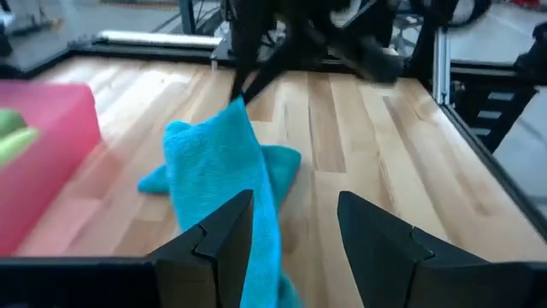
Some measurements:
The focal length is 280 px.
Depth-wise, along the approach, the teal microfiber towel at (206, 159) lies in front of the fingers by 10.5 centimeters.
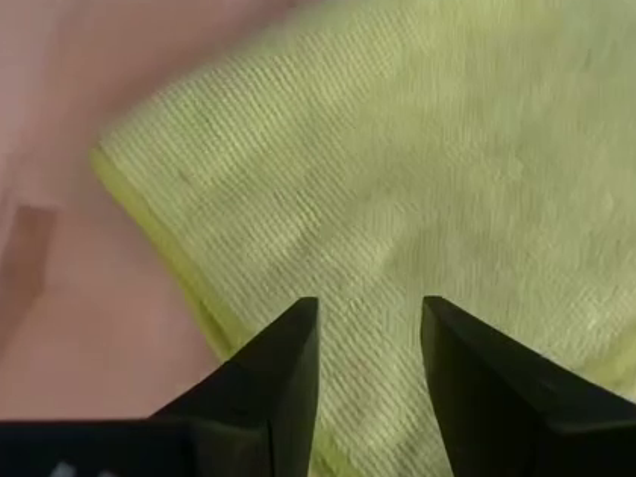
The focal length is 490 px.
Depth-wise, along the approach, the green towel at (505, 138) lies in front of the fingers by 5.2 centimeters.
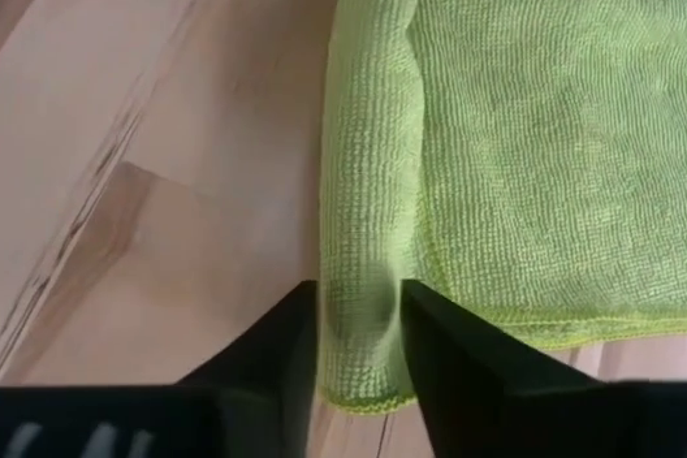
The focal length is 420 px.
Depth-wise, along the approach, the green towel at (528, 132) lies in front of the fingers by 5.4 centimeters.
